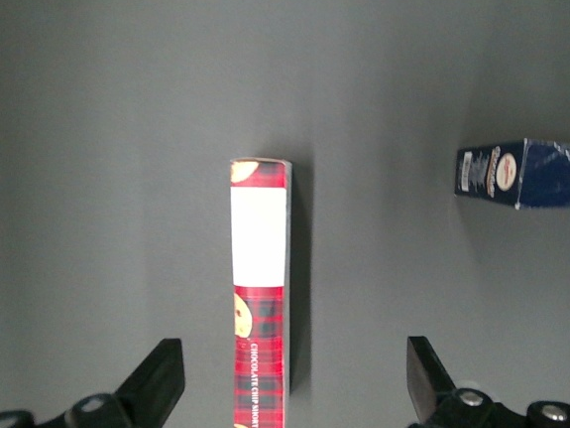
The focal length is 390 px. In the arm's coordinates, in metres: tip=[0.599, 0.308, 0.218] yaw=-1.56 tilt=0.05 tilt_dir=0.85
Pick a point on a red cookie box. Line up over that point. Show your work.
Red cookie box: pixel (259, 308)
Where the gripper would land: (314, 240)
Gap right in the picture ~ -0.038 m
Gap up in the picture ~ -0.034 m
Picture right, in the arm's axes = (cos(yaw), sin(yaw)) = (cos(-1.56), sin(-1.56)) = (0.011, -1.000)
Picture up, in the arm's axes = (-sin(yaw), cos(yaw)) = (1.000, 0.011)
Move = gap right * picture right + gap up * picture up = -0.038 * (0.011, -1.000) + (-0.034) * (1.000, 0.011) = (-0.034, 0.038) m
New position = tip + move = (0.599, 0.308) + (-0.034, 0.038) = (0.565, 0.346) m
Length of the move = sqrt((-0.034)**2 + 0.038**2) = 0.051 m
Lined up to begin with (within 0.02 m)? 0.051 >= 0.02, so no
